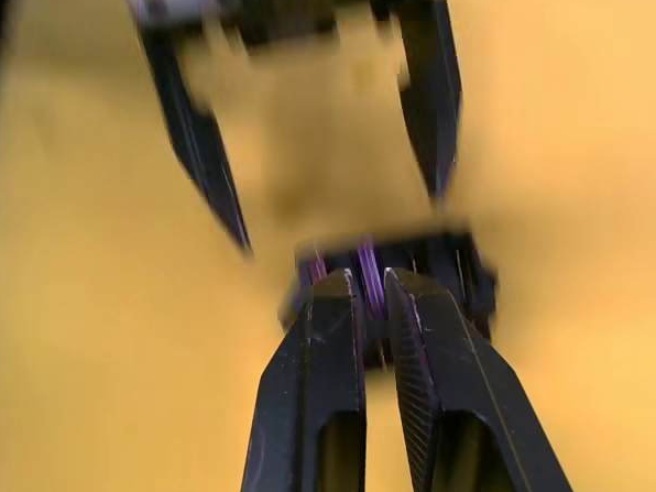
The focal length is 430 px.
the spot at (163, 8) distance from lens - 0.138m.
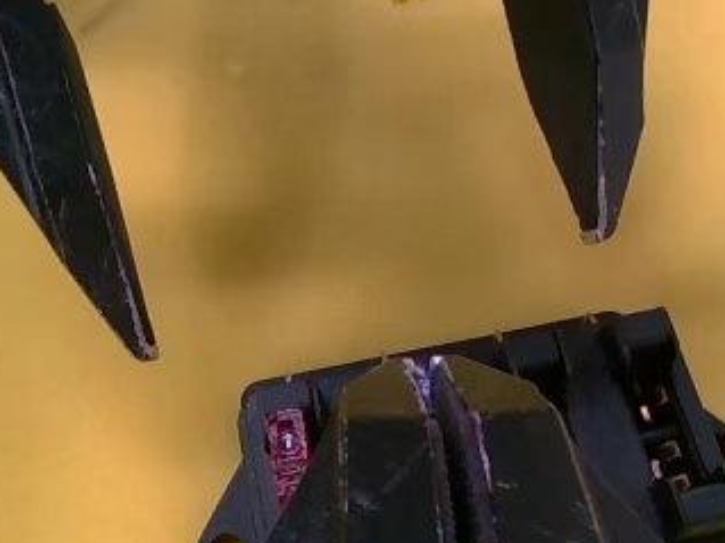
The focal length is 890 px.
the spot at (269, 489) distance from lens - 0.129m.
